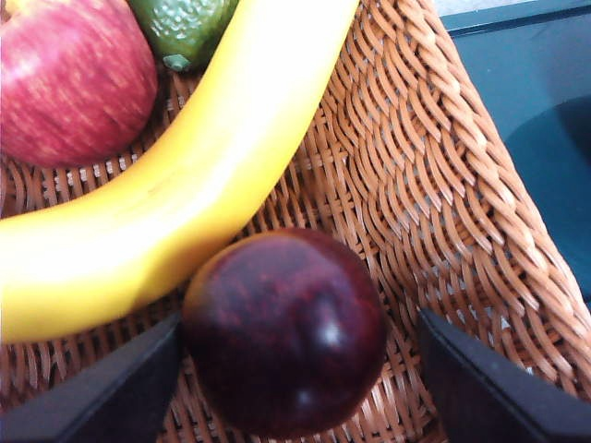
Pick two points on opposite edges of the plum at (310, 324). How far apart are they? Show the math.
Real span ≈ 5.0 cm
Endpoints: (196, 369), (378, 298)
Span in pixels = √((378 - 196)² + (369 - 298)²) = 195 px
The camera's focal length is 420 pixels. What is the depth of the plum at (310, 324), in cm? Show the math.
Distance from the camera = focal length · real span / span in pixels = 420 · 5.0 / 195 = 10.8 cm
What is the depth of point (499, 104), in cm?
20.6
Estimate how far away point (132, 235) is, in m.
0.123
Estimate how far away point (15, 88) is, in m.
0.119
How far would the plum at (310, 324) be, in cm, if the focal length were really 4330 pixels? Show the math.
Distance from the camera = focal length · real span / span in pixels = 4330 · 5.0 / 195 = 111.0 cm
